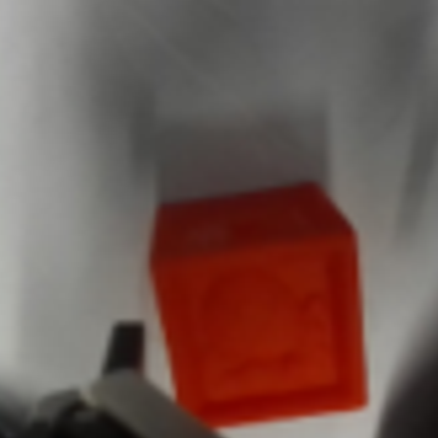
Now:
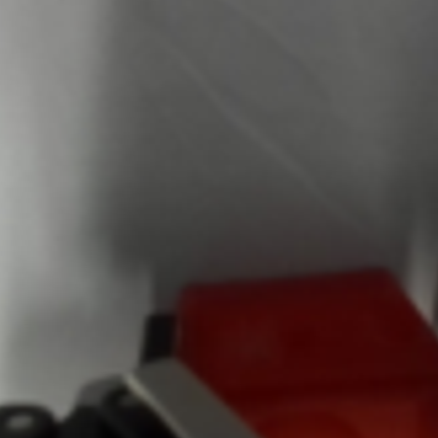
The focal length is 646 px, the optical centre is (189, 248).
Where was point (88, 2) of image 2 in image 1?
out of view
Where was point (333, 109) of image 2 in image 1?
[272, 57]
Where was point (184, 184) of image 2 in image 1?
[160, 124]
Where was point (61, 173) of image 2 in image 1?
[63, 122]
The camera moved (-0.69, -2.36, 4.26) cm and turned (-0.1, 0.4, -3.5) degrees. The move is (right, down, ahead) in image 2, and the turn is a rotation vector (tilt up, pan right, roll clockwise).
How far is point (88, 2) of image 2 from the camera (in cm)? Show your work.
Match in image 1: out of view, so can't triangulate
Depth by eye ≈ 14.5 cm
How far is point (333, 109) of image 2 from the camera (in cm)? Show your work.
Match in image 1: (272, 57)
Lens distortion: small
Without the rotation = (272, 57) rotated by (0.1, -0.4, 3.5) degrees = (279, 61)
Disparity in x = 279 − 333 = -54 px
Pixels from centre = 279 − 189 = 90 px
Depth = (focal length × move right − pixels from centre × move ahead) ÷ disparity = (646 × (-0.69) − 90 × 4.26) ÷ (-54) = (-445.74 − 383.4) ÷ (-54) = -829.14 ÷ (-54) = 15.4 cm
